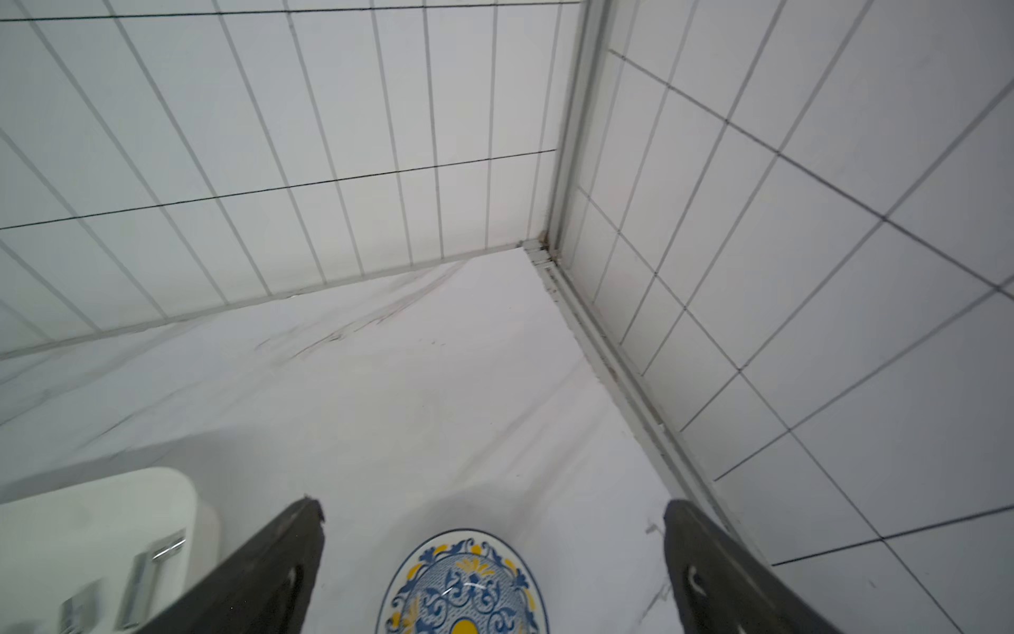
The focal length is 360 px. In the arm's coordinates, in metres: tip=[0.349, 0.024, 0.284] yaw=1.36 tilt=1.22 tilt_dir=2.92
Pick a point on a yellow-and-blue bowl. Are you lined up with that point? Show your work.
Yellow-and-blue bowl: at (467, 581)
Spot straight below the gripper: (484, 619)
Offset right in the image ≈ -0.014 m
Offset up in the image ≈ 0.022 m
Image right, in the arm's axes = (cos(yaw), sin(yaw)) = (cos(1.36), sin(1.36)) = (0.209, 0.978)
Image up, in the arm's axes = (-sin(yaw), cos(yaw)) = (-0.978, 0.209)
Move = offset right × image right + offset up × image up = -0.014 × (0.209, 0.978) + 0.022 × (-0.978, 0.209) = (-0.024, -0.009) m
New position = tip + move = (0.349, 0.024) + (-0.024, -0.009) = (0.325, 0.015) m
Distance to move = √((-0.024)² + (-0.009)²) = 0.026 m
Lined up (within 0.02 m)? 0.026 ≥ 0.02, so no
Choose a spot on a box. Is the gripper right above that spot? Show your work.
Box: at (110, 505)
Spot straight below the gripper: (484, 619)
Offset right in the image ≈ -0.333 m
Offset up in the image ≈ 0.068 m
Image right, in the arm's axes = (cos(yaw), sin(yaw)) = (cos(1.36), sin(1.36)) = (0.209, 0.978)
Image up, in the arm's axes = (-sin(yaw), cos(yaw)) = (-0.978, 0.209)
Move = offset right × image right + offset up × image up = -0.333 × (0.209, 0.978) + 0.068 × (-0.978, 0.209) = (-0.136, -0.311) m
New position = tip + move = (0.349, 0.024) + (-0.136, -0.311) = (0.213, -0.287) m
Distance to move = √((-0.136)² + (-0.311)²) = 0.339 m
Lined up (within 0.02 m)? 0.339 ≥ 0.02, so no
